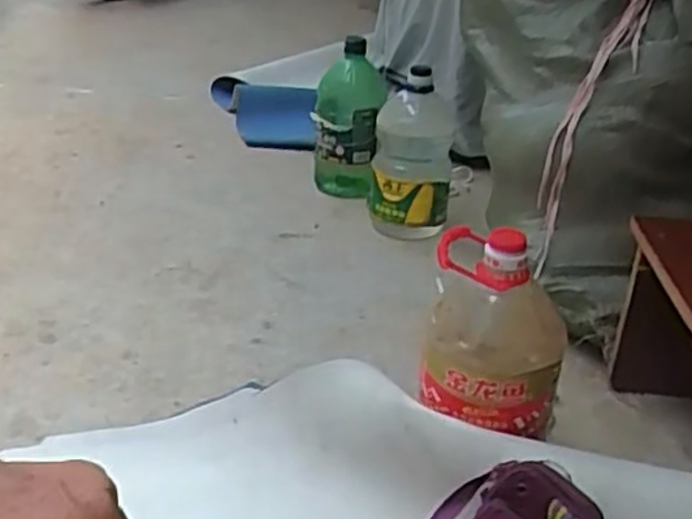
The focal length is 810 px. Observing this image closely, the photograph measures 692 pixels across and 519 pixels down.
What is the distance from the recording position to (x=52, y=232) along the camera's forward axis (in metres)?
1.619

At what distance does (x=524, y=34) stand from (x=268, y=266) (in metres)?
0.635

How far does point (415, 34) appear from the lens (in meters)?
2.250

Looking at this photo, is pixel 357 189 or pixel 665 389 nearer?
pixel 665 389

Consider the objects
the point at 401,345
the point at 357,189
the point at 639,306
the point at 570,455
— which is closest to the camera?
the point at 570,455

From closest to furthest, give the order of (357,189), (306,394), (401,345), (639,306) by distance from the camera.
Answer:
(306,394) → (639,306) → (401,345) → (357,189)

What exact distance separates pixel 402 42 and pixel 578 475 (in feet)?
5.417

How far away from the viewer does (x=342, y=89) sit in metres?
1.754

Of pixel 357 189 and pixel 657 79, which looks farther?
pixel 357 189

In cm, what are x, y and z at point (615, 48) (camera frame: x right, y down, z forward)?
(42.0, -32.9, 127.6)

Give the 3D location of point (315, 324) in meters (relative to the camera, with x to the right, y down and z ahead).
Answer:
(-0.051, 0.108, 1.346)

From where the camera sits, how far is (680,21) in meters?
1.261

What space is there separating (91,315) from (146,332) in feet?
0.364

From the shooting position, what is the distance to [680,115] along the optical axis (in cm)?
121.4

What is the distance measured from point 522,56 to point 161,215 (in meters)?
0.785

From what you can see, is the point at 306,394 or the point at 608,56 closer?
the point at 306,394

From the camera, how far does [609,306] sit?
127.4cm

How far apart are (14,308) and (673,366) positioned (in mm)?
1070

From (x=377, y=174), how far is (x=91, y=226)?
0.605 metres

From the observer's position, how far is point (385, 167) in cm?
170.0

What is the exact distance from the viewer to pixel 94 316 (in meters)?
1.345

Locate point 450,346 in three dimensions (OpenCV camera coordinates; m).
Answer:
(0.117, 0.098, 0.921)

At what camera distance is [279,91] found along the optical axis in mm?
2303
